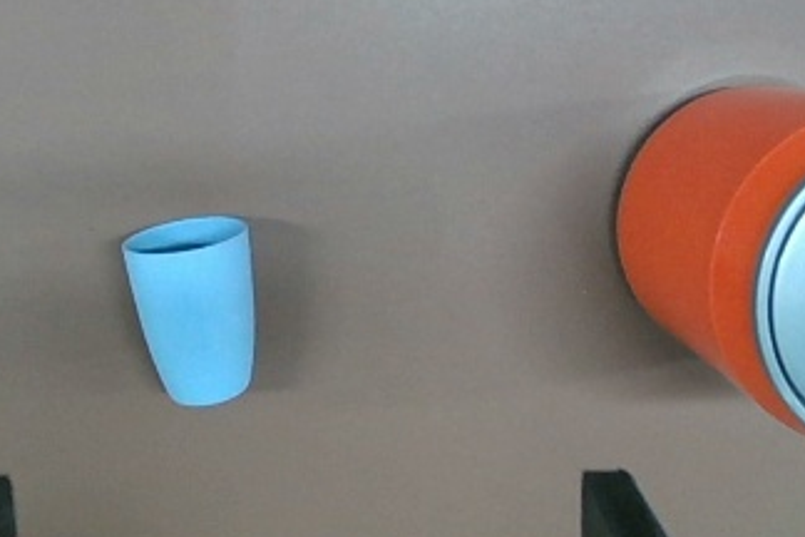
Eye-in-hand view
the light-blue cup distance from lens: 58.6 centimeters
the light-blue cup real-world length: 12.2 centimeters
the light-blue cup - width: 7.0 centimeters
